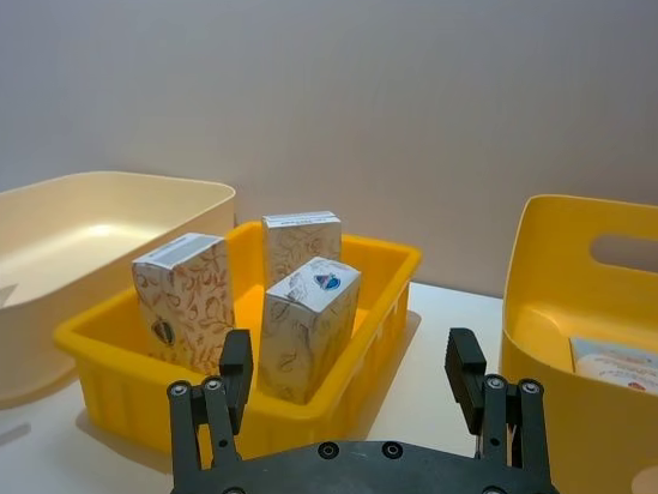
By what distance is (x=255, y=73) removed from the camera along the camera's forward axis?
1.669 ft

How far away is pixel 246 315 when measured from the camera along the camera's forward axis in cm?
44.0

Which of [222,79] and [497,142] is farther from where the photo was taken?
[222,79]

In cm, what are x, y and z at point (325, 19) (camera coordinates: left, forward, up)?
(0.4, 46.2, 22.3)

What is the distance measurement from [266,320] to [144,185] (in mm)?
413

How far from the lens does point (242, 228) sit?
1.506 ft

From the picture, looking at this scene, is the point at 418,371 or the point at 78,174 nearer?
the point at 418,371

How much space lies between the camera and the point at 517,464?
0.130 metres

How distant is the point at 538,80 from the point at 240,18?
0.304m

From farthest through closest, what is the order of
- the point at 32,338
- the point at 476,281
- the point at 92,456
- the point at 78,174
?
1. the point at 78,174
2. the point at 476,281
3. the point at 32,338
4. the point at 92,456

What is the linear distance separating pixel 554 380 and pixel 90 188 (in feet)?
1.980

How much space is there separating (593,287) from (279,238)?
293 millimetres

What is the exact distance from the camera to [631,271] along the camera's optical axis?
16.50 inches

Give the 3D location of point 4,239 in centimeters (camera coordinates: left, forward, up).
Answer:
(36.9, 52.5, 0.9)

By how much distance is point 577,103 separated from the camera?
16.13 inches

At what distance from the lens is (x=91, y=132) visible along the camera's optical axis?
63.1cm

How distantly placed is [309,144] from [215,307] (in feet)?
0.790

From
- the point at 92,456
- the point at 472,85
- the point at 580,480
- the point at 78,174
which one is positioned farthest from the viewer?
the point at 78,174

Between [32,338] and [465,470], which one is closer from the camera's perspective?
[465,470]

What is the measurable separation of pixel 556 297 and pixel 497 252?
0.070 metres

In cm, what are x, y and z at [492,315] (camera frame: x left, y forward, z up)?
(-15.8, 45.8, -6.7)

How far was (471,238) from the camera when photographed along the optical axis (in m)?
0.485

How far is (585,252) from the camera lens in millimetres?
429
